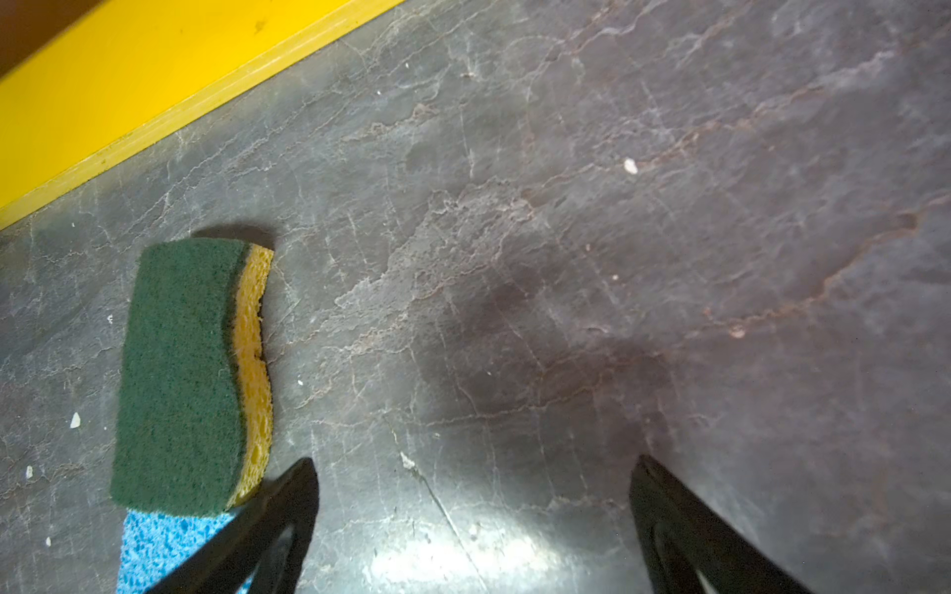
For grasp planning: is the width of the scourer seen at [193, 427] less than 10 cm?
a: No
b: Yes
b
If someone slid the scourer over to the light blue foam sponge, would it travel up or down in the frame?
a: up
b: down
b
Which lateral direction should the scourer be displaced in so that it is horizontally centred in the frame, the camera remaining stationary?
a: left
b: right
b
